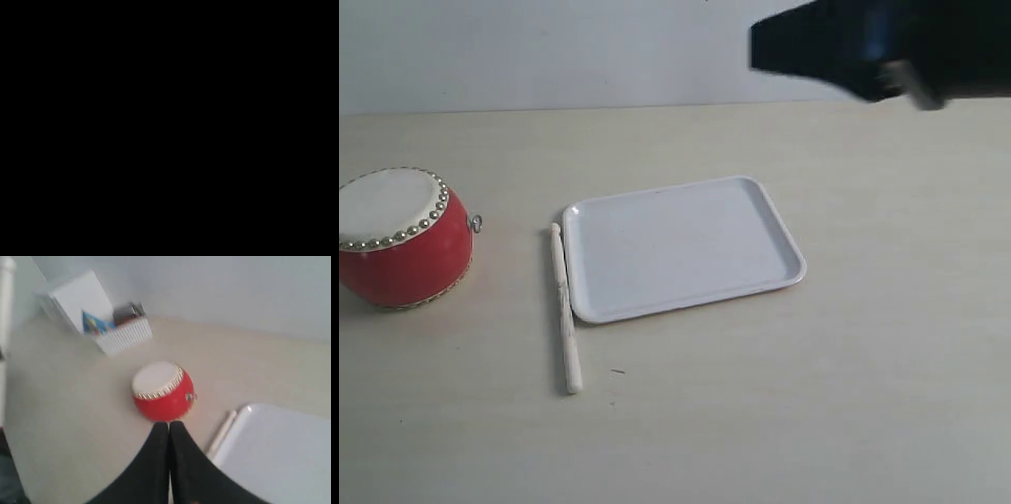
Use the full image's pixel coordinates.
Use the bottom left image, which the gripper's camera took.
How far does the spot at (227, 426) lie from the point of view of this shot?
About 501 millimeters.

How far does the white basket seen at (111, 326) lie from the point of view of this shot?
About 890 millimeters.

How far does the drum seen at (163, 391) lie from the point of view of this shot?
About 508 millimeters.

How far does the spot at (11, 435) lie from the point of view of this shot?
About 747 millimeters.

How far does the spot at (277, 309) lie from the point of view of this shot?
About 617 millimeters.

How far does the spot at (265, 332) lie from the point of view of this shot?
About 696 millimeters.

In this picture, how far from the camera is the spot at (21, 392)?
About 939 millimeters.

